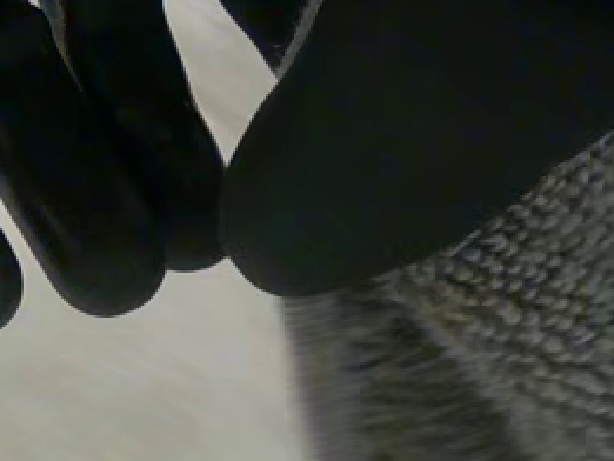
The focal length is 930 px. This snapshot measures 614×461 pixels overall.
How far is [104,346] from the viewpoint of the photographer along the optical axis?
1.802ft

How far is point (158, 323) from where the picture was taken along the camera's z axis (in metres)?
0.556

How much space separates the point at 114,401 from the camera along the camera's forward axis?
0.536 meters

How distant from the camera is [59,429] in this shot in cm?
52.7

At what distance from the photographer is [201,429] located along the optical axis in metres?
0.531
